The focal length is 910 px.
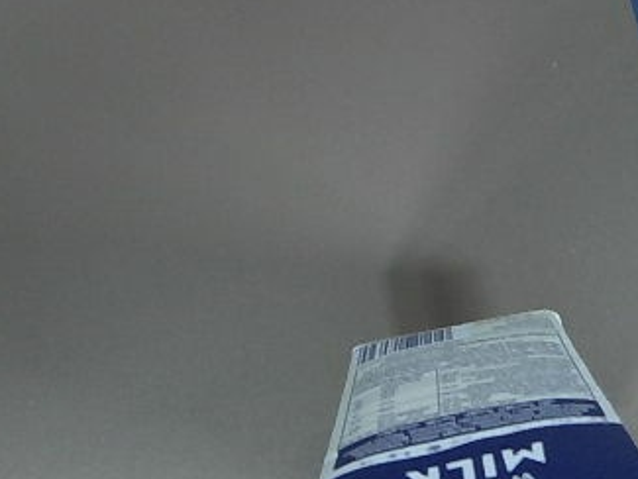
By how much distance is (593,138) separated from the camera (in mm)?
329

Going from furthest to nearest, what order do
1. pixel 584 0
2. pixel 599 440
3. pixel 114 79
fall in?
pixel 114 79, pixel 584 0, pixel 599 440

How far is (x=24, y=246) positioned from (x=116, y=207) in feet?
0.12

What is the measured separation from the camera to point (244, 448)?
35.8cm

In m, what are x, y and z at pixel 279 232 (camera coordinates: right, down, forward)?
(-0.014, -0.003, 0.345)

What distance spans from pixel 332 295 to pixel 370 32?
9.9 cm

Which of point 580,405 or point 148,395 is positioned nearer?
point 580,405

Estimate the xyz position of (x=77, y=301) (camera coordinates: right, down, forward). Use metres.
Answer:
(-0.090, 0.023, 0.357)

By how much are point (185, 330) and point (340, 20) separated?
0.426 feet

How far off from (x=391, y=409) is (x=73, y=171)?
163 mm

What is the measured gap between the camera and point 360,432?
0.809 ft

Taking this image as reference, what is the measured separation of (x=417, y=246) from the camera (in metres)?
0.34

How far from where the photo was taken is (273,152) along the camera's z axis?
0.34 meters

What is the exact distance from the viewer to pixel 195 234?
34.9cm

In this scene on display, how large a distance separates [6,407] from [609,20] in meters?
0.27

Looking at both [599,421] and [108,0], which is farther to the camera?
[108,0]

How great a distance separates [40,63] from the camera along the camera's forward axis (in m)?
0.35

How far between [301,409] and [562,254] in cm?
11.4

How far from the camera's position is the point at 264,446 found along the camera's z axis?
35.7 cm

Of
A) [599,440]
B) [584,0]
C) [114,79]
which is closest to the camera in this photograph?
[599,440]

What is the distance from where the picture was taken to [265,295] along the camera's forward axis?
349 millimetres

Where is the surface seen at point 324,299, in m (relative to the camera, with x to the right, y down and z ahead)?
(0.002, 0.022, 0.347)

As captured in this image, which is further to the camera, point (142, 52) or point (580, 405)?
point (142, 52)
